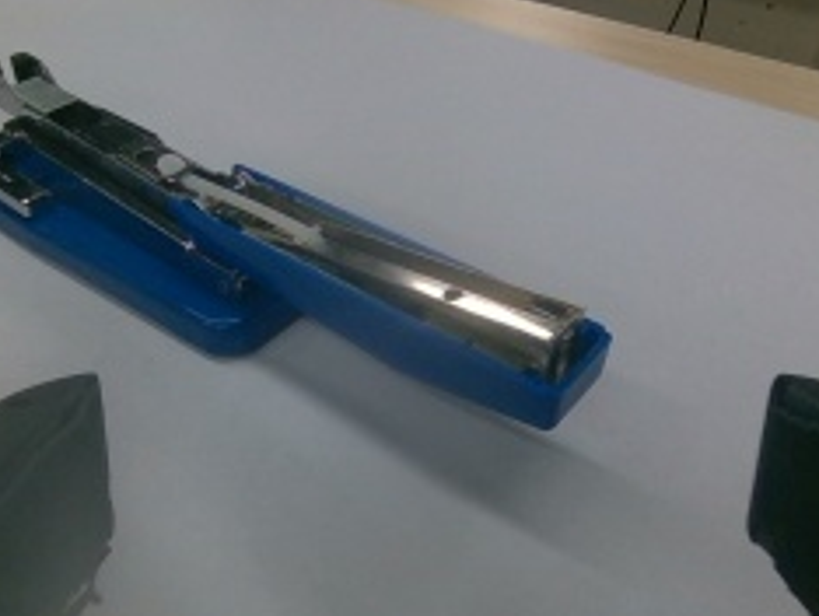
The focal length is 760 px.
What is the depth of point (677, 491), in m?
0.170
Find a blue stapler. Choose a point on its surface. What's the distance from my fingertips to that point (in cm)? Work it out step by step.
Where the fingertips would meet: pixel (419, 403), depth ~ 11.2 cm
Blue stapler: pixel (229, 253), depth ~ 19.4 cm
Forward = object depth - fingertip depth = 19.4 - 11.2 = 8.2 cm
Right of the fingertips ~ -4.2 cm
Down from the fingertips ~ -3.3 cm
Total distance = sqrt(forward**2 + right**2 + down**2) = sqrt(8.2**2 + (-4.2)**2 + (-3.3)**2) = 9.8 cm
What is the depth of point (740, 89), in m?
0.358
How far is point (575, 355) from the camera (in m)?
0.153
